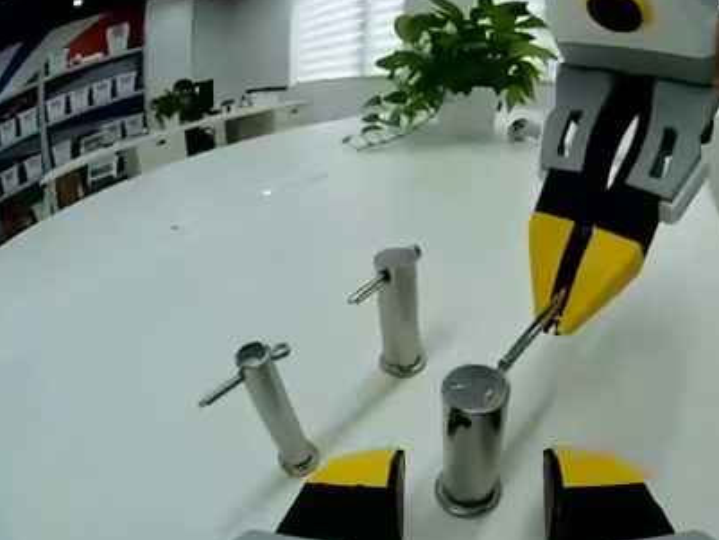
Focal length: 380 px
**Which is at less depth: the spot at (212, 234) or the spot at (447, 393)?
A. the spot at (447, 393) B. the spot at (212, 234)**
A.

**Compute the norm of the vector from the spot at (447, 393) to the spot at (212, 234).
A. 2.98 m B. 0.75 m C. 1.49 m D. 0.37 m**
D.

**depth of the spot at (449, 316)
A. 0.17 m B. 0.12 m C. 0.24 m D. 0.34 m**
C.

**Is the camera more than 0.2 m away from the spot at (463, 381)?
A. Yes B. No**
B.

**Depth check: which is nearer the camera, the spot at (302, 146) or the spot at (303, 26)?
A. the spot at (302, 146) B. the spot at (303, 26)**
A.

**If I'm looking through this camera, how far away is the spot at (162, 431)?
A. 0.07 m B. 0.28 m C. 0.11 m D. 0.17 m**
D.

